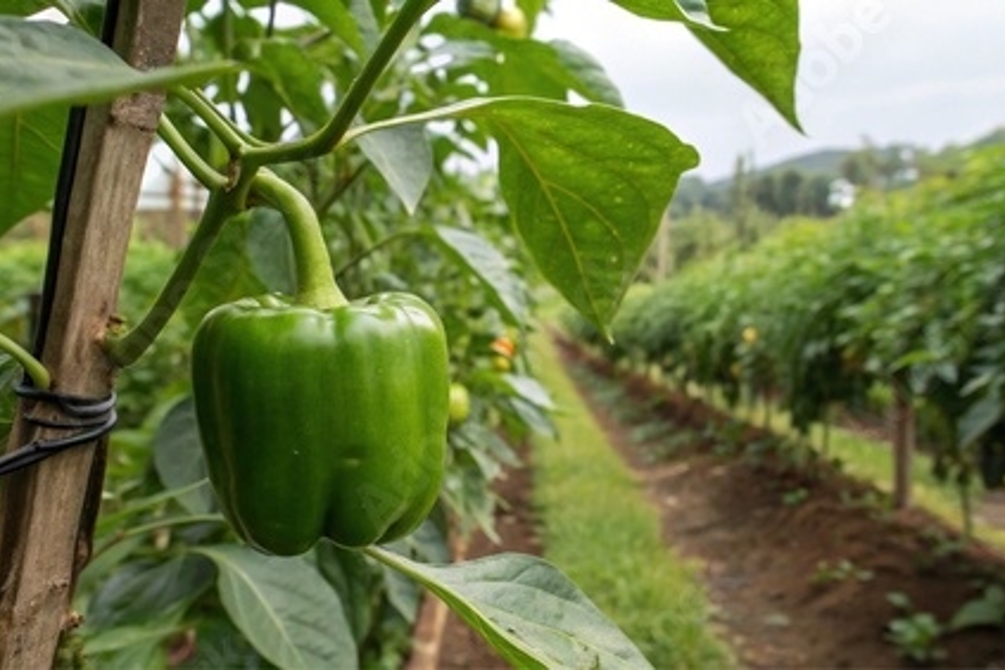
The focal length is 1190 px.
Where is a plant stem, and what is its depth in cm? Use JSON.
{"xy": [174, 286], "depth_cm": 34.9}
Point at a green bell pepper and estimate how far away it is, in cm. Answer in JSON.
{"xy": [321, 405], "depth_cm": 36.9}
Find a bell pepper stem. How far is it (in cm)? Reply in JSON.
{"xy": [302, 243], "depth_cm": 38.1}
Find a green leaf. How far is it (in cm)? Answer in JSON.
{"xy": [578, 188], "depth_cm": 43.0}
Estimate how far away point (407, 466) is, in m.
0.386
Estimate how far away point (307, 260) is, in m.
0.385
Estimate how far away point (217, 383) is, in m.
0.373
